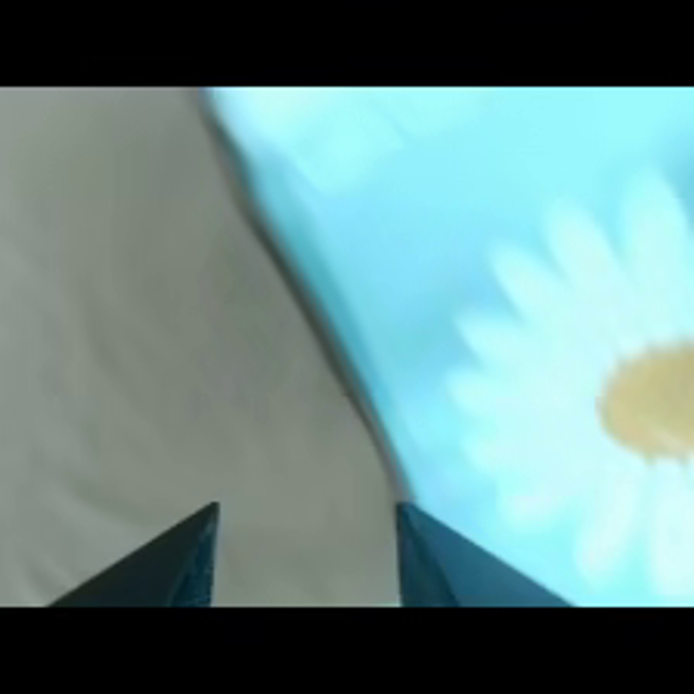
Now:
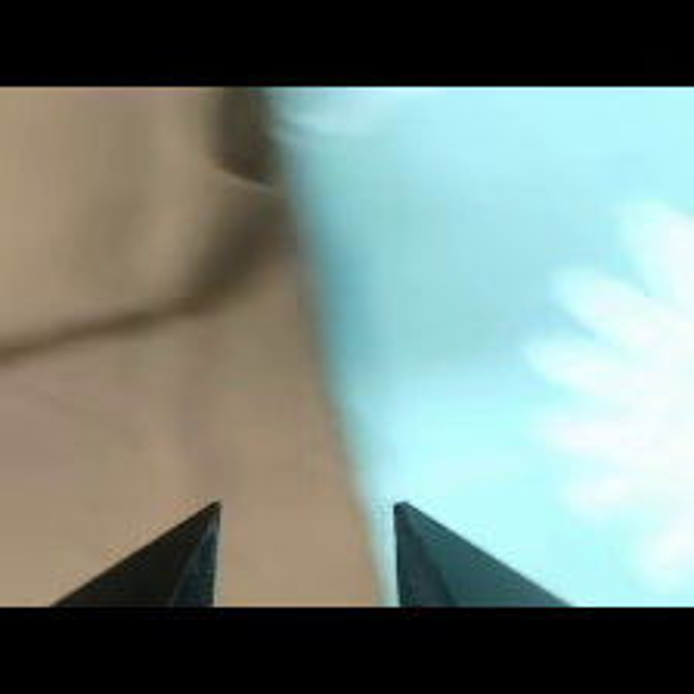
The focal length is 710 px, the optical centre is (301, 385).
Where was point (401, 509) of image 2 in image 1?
on the gripper
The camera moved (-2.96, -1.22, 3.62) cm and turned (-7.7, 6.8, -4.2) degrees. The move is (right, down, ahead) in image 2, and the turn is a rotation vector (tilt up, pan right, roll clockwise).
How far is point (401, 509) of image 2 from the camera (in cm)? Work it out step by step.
In image 1: it moves with the camera, so can't triangulate
Depth ≈ 19.0 cm
